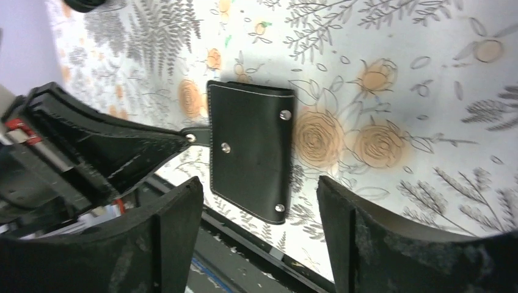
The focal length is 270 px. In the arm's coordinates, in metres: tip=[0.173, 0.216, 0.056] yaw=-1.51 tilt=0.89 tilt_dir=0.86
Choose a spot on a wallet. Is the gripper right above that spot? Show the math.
Wallet: at (245, 135)
Going straight down, the gripper lands at: (310, 158)
Gap right in the image: about -0.048 m
Gap up in the image: about 0.011 m
Image right, in the arm's axes = (cos(yaw), sin(yaw)) = (cos(-1.51), sin(-1.51)) = (0.061, -0.998)
Image up, in the arm's axes = (-sin(yaw), cos(yaw)) = (0.998, 0.061)
Move = gap right * image right + gap up * image up = -0.048 * (0.061, -0.998) + 0.011 * (0.998, 0.061) = (0.008, 0.049) m
New position = tip + move = (0.173, 0.216) + (0.008, 0.049) = (0.181, 0.265) m
Length of the move = sqrt(0.008^2 + 0.049^2) = 0.050 m
Lined up (within 0.02 m)? 0.050 >= 0.02, so no
